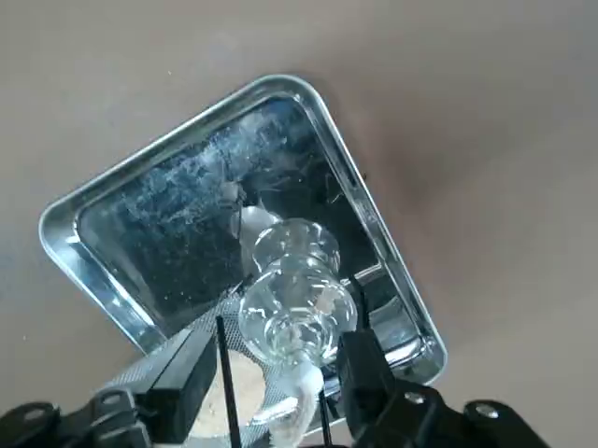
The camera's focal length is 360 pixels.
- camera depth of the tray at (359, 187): 22.8 cm
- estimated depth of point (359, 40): 21.4 cm
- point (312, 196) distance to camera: 24.8 cm
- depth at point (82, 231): 25.2 cm
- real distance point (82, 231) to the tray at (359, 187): 19.4 cm
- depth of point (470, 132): 23.5 cm
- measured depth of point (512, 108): 23.1 cm
